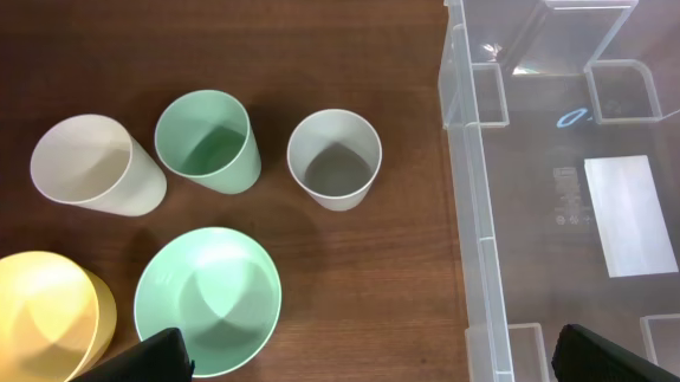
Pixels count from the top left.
Query: If you push the green cup @ column 205, row 143 sideways from its left side, as seen from the camera, does it move toward the gripper or away from the gripper?
Result: Toward the gripper.
Query: Which half of the photo, right or left, would you crop off to keep the part of the yellow bowl @ column 56, row 300?
Result: Right.
